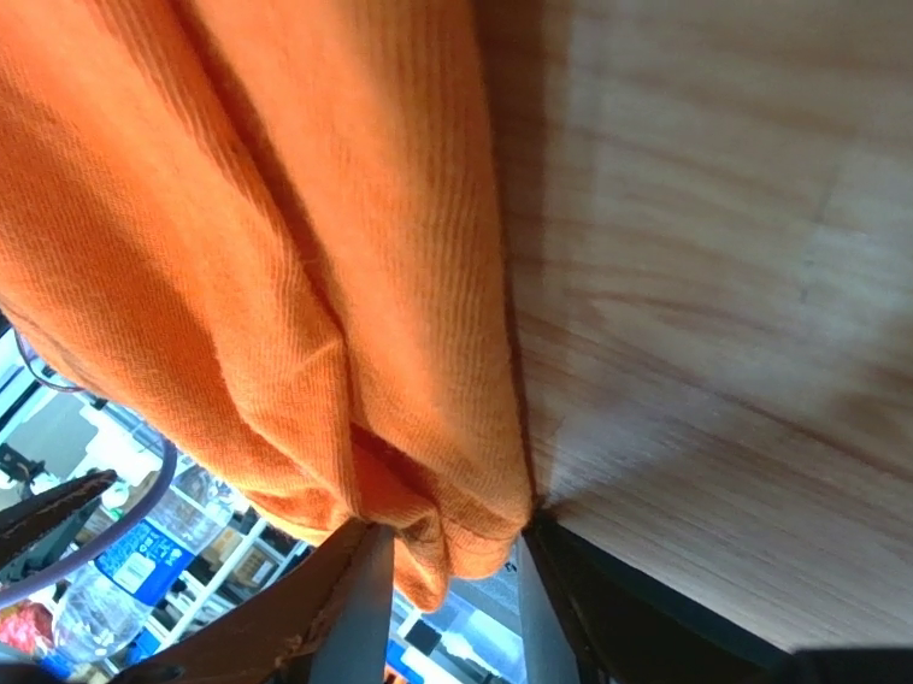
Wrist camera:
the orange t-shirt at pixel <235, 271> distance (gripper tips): 7.8 centimetres
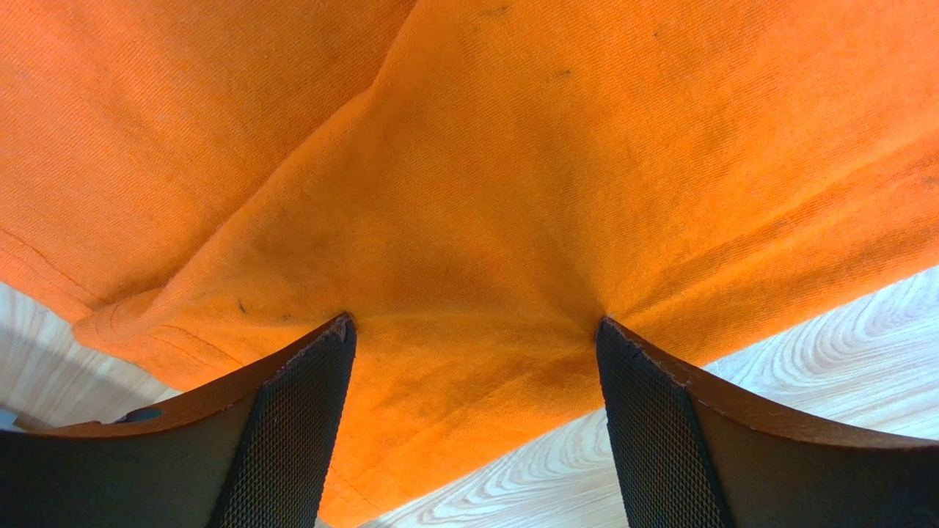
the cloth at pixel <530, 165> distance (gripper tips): 5.6 centimetres
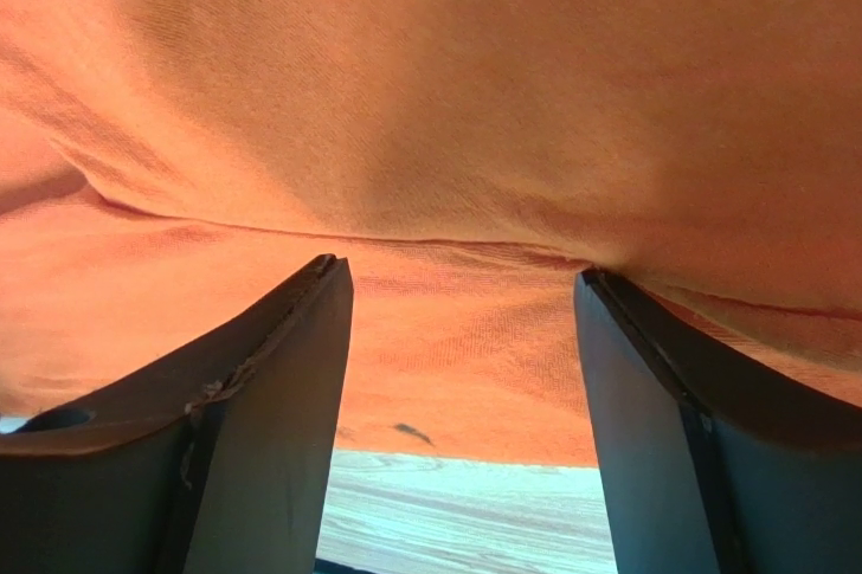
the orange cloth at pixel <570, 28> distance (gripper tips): 6.0 centimetres
